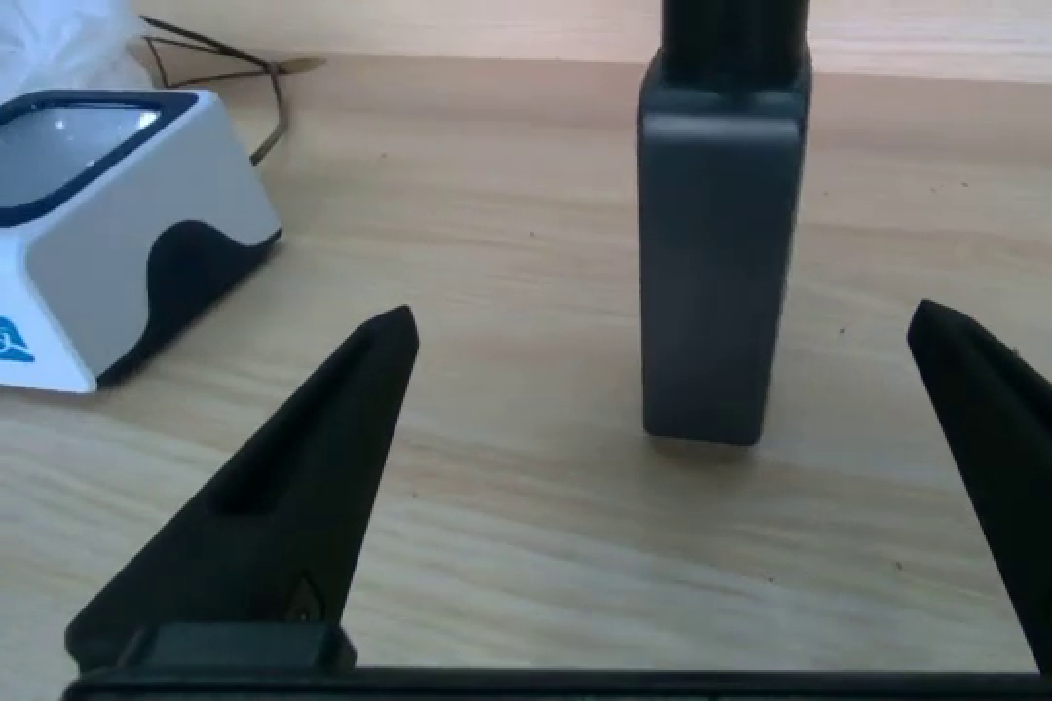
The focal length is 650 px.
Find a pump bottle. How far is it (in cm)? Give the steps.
Location: (721, 254)
Opposite edges: (639, 222), (793, 222)
Size in pixels = 793 − 639 = 154 px
Actual size ≈ 3.4 cm
Depth = focal length × actual size ÷ size in pixels = 650 × 3.4 ÷ 154 = 14.4 cm
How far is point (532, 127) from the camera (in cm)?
42.7
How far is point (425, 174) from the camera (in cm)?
38.1
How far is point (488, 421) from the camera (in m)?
0.224
